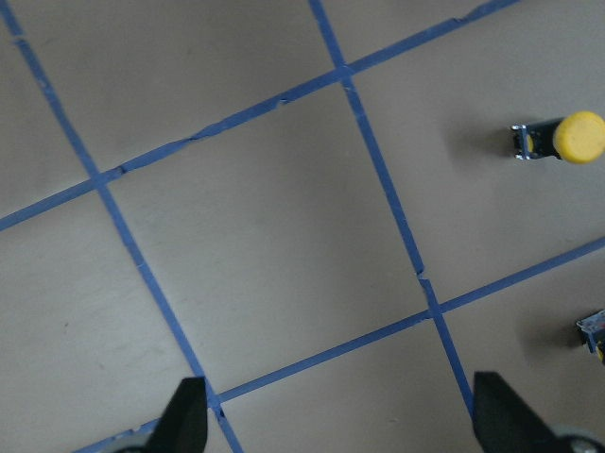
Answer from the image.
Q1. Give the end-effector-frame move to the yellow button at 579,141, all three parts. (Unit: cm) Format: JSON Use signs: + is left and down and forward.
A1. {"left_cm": -20.4, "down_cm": -10.4, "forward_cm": 19.9}

